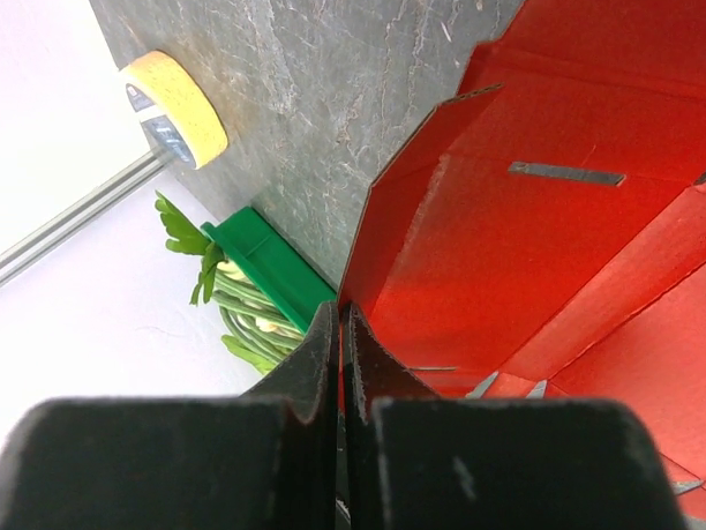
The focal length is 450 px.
| the point at [174, 139] camera depth (meters) | 0.42 |
| range to the point at [637, 110] (meters) | 0.13 |
| more remote of the point at [517, 54] and the point at [314, 113] | point at [314, 113] |
| distance between the point at [174, 139] and the point at [637, 110] (meters) | 0.39 |
| the point at [576, 315] depth (from camera) (meters) | 0.20 |
| Euclidean distance the point at [314, 113] to the point at [576, 315] (meters) | 0.19 |
| the point at [258, 328] depth value (meters) | 0.54 |
